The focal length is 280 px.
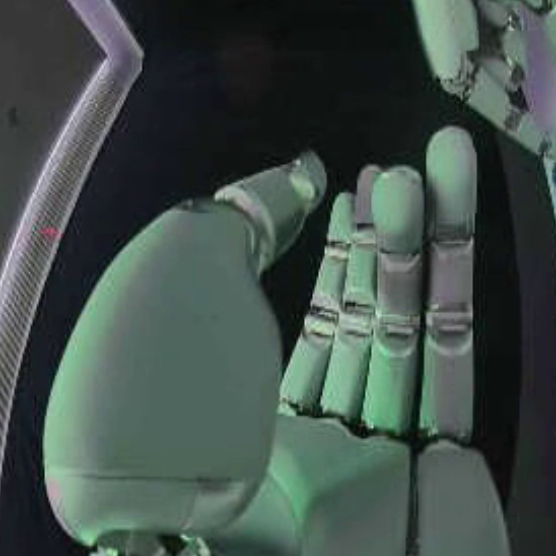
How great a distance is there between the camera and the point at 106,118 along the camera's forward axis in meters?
1.157

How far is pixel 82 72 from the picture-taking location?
3.329 feet

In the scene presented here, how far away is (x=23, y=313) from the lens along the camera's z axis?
826 millimetres

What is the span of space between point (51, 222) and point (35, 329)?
37.7 centimetres

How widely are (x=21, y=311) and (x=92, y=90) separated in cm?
91.8

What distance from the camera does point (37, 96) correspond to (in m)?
0.828

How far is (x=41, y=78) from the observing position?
82.8 centimetres

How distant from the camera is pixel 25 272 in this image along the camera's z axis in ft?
2.753

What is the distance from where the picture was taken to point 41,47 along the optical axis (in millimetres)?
796

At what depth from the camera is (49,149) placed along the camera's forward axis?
36.26 inches

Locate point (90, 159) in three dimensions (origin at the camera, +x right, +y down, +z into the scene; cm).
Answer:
(-89.9, -44.8, 109.3)

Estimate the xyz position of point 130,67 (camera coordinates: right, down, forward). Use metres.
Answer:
(-0.835, -0.956, 1.261)

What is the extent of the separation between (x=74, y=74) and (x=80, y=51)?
0.113 meters

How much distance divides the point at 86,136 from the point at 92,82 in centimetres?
25.9
